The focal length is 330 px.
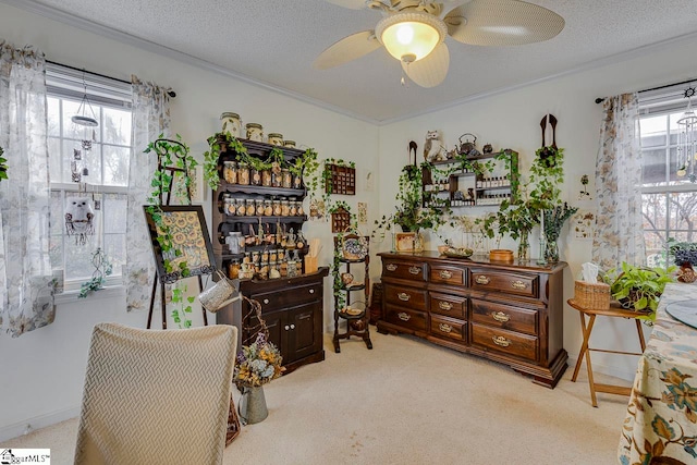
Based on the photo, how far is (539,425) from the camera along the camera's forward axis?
2094mm

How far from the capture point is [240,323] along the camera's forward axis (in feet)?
8.21

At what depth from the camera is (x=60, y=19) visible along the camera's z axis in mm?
2086

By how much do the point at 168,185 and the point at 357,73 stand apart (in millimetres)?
1834

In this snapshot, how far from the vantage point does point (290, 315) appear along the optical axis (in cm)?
282

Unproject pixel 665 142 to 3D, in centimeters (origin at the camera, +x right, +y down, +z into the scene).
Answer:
(250, -71, 259)

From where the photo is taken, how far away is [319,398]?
241cm

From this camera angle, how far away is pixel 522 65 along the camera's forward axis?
2805 mm

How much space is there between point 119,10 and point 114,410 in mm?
2275

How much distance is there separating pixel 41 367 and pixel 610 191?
428 centimetres

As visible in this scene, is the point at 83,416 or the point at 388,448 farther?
the point at 388,448

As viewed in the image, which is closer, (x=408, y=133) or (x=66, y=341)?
(x=66, y=341)

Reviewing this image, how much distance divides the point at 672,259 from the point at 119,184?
4.21 m

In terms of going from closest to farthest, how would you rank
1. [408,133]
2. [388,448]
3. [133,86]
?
[388,448] → [133,86] → [408,133]

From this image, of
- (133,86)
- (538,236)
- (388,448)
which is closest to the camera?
(388,448)

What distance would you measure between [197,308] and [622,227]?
351 cm

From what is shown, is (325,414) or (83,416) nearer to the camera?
(83,416)

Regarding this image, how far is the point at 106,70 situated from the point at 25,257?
52.9 inches

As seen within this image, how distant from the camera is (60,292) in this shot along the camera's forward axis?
82.9 inches

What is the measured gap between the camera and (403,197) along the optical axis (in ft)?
13.5

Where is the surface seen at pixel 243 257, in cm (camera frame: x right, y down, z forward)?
(-90, 21, 281)

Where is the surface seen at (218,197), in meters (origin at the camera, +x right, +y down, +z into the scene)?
(-1.08, -0.29, 2.73)

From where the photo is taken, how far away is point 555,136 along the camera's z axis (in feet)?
9.96
